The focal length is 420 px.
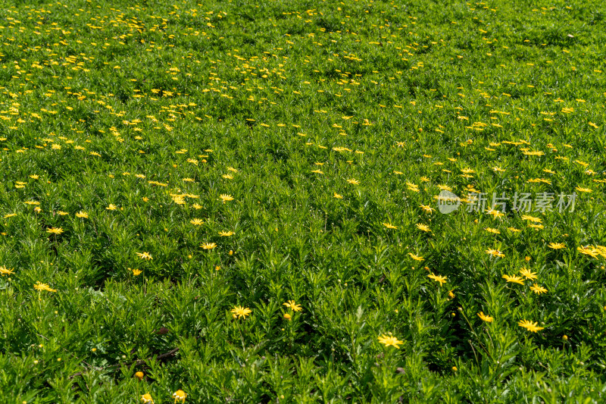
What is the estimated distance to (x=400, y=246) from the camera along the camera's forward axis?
2854 mm

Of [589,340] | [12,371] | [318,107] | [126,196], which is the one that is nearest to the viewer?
[12,371]

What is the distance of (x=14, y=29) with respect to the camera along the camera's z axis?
29.6 ft

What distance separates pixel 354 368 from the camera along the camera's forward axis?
1.97 metres

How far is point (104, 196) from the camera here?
373 centimetres

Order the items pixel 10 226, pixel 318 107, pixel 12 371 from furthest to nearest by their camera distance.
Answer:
pixel 318 107 → pixel 10 226 → pixel 12 371

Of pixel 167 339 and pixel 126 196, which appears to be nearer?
pixel 167 339

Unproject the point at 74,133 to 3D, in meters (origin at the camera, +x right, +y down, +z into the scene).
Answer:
(-2.80, -0.83, 5.08)

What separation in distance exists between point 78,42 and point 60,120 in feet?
14.0

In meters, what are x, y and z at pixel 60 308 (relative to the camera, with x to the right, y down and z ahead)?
(-1.35, 0.59, 2.31)

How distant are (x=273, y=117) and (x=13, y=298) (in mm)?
4398

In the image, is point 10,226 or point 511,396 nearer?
point 511,396

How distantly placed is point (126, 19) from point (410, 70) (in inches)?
283

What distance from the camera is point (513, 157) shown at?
4.52m

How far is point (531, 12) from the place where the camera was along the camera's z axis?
10.8 metres

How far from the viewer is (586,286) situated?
7.88 ft

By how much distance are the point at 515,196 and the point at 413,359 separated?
2.40 metres

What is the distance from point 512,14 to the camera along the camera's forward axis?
35.0 ft

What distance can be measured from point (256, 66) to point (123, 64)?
247 cm

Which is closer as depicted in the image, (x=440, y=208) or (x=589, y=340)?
(x=589, y=340)

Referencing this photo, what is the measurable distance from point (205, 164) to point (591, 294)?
3.69 metres

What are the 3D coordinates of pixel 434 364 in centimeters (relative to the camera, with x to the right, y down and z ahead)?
(71, 87, 223)

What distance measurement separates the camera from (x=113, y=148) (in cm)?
467
